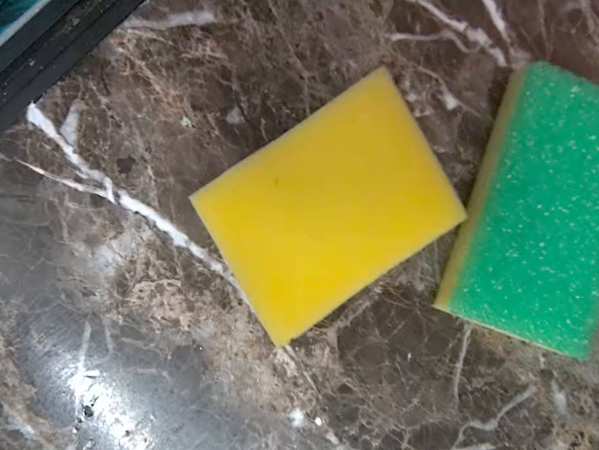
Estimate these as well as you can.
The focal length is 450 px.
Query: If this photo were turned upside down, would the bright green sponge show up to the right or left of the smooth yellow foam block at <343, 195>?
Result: left
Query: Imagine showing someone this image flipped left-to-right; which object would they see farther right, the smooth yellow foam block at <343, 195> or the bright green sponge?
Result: the smooth yellow foam block
